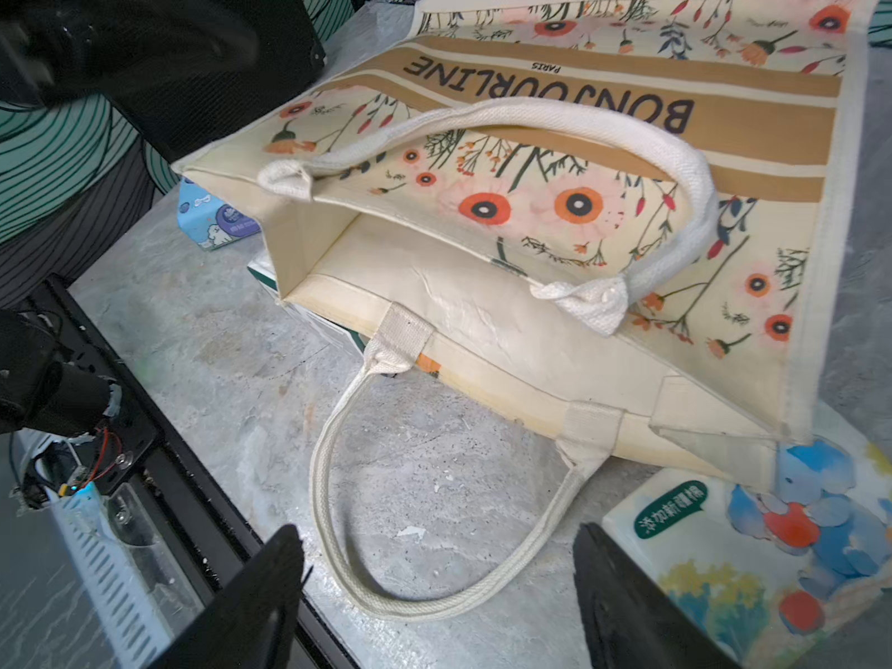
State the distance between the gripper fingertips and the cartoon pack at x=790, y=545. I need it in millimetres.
219
